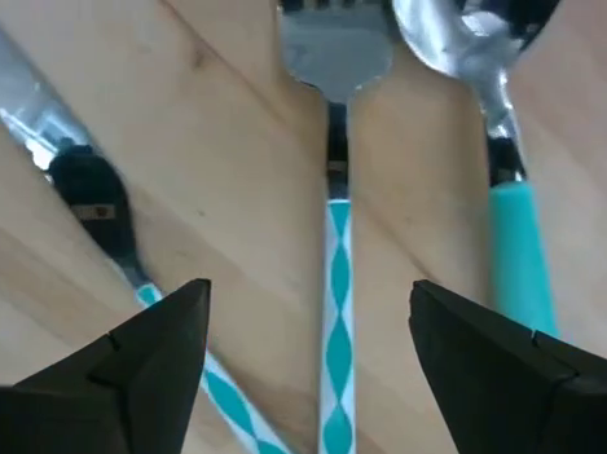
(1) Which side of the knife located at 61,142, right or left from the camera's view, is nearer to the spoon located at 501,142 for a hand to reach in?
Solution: right
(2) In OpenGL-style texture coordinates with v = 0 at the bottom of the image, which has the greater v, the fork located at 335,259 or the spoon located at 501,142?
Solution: the spoon
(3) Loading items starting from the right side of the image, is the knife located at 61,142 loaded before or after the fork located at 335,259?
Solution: after
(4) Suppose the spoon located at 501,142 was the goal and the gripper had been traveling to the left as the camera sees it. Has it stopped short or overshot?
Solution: overshot
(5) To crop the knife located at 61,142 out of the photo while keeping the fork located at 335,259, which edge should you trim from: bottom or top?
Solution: top
